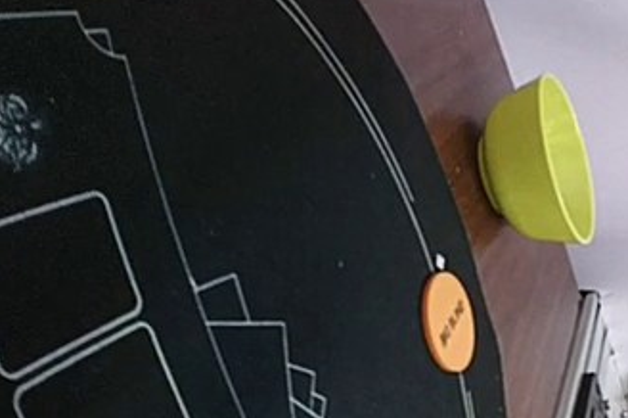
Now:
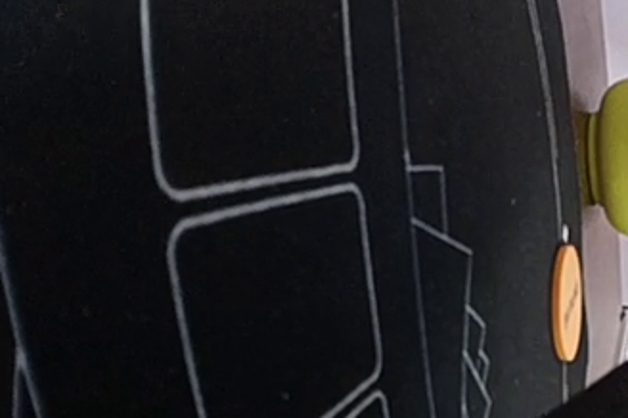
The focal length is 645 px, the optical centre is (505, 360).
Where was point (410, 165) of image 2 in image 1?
[197, 287]
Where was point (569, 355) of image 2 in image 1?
[459, 365]
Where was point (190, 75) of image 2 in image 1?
[6, 312]
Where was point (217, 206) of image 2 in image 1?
[40, 372]
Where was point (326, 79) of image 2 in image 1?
[103, 266]
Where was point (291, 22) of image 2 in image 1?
[66, 245]
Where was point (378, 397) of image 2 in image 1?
out of view
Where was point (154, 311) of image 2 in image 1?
out of view
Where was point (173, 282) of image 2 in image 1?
out of view
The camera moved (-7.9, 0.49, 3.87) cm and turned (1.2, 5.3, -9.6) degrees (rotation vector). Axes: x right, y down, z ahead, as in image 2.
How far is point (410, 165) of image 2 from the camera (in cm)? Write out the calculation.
Match in image 1: (197, 287)
Lens distortion: too large to triangulate
Depth by eye ~ 12.1 cm
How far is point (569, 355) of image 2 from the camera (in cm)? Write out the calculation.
Match in image 1: (459, 365)
Lens distortion: small
Corrected for the turn = (459, 365) rotated by (-1.2, -5.3, 9.6) degrees = (397, 366)
Parallax in x = 397 - 569 = -172 px
Pixels from centre = 397 - 505 = -108 px
Depth = (focal length * move right - pixels from centre * move ahead) / parallax = (645 * (-7.9) - (-108) * 3.87) / (-172) = (-5095.5 - (-417.96)) / (-172) = -4677.54 / (-172) = 27.2 cm
